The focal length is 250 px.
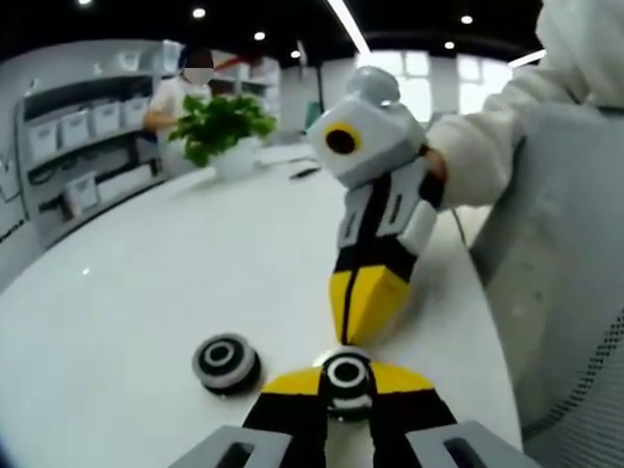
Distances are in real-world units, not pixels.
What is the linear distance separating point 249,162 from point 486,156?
756 mm

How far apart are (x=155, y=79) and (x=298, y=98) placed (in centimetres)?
341.3

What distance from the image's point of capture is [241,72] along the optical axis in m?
3.012

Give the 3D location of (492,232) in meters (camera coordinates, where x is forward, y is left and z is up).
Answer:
(0.228, -0.197, 0.005)

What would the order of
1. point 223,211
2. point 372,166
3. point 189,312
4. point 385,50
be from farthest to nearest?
point 385,50
point 223,211
point 189,312
point 372,166

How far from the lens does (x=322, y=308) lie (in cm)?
19.4

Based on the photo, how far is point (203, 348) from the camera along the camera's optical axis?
140mm

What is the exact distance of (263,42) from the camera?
375.6 centimetres

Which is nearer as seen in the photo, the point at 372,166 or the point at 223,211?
the point at 372,166

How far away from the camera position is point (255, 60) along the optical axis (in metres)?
3.644

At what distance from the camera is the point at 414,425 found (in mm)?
56

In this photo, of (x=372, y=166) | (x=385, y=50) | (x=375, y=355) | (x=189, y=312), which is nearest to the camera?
(x=375, y=355)

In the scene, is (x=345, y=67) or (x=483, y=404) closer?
(x=483, y=404)

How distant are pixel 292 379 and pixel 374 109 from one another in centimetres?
16.7

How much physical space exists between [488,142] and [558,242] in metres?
0.114

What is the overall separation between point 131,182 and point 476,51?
598.7cm

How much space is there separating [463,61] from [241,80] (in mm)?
4139

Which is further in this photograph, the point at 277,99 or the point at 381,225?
the point at 277,99

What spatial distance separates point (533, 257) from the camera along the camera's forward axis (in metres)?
0.165

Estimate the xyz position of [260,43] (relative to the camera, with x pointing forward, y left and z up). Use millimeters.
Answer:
(3726, 1079, 3574)

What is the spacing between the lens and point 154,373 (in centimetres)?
14.1

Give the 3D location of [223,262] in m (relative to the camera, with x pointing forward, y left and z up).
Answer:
(0.285, 0.104, -0.031)

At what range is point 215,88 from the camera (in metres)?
3.060
